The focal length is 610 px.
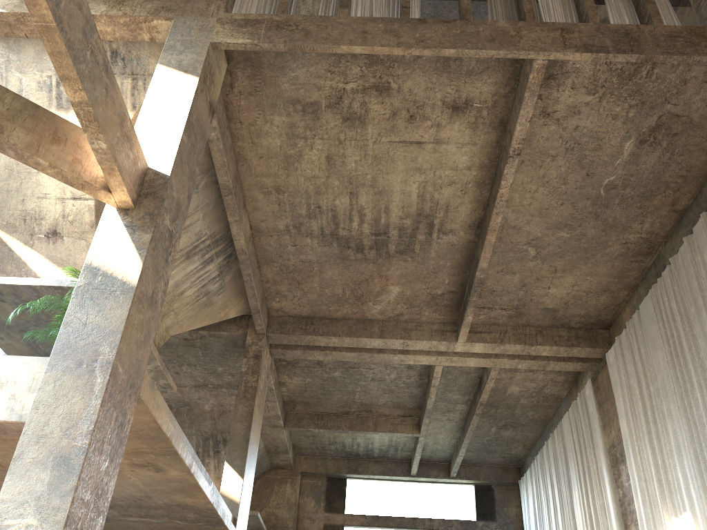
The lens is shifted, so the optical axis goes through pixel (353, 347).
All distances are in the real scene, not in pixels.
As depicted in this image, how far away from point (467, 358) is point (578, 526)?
521 cm

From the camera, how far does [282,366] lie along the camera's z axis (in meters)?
16.8

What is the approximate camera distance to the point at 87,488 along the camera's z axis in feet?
16.8

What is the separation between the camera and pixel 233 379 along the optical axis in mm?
16452

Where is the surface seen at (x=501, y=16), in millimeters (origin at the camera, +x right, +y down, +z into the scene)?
(2206, -4919, 9037)

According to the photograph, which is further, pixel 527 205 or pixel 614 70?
pixel 527 205

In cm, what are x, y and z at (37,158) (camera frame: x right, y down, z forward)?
(-313, -187, 602)

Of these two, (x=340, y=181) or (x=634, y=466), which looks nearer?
(x=340, y=181)

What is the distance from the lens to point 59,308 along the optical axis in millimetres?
7687

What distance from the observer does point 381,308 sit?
14.2 m

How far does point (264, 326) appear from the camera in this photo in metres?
14.2

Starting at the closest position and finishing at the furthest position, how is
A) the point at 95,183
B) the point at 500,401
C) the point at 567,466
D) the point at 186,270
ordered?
the point at 95,183 < the point at 186,270 < the point at 567,466 < the point at 500,401

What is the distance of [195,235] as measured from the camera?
11.5 meters

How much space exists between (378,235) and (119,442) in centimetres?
757

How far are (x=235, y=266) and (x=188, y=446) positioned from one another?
5241 mm

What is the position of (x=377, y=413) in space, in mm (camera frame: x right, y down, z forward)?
(747, 2093, 19027)

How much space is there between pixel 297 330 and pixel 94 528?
9413mm

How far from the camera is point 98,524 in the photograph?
5.36m

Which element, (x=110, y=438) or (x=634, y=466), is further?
(x=634, y=466)

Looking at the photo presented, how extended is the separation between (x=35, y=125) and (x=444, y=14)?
9396mm

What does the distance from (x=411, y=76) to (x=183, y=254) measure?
5293 millimetres

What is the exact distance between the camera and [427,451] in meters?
21.4

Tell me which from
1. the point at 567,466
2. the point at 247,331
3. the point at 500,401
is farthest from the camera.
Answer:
the point at 500,401
